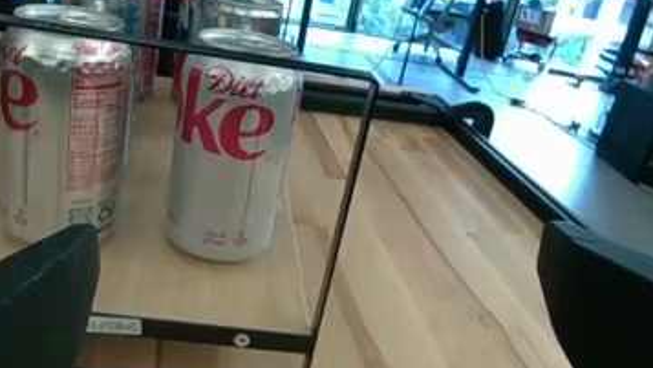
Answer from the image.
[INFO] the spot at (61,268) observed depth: 8.8 centimeters.
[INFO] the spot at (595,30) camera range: 445.2 centimeters.
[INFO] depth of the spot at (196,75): 30.0 centimeters.
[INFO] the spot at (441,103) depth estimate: 91.7 centimeters.
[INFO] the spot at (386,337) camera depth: 38.5 centimeters.
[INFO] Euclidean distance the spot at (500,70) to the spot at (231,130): 461.2 centimeters.
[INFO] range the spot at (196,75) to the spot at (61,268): 22.4 centimeters.
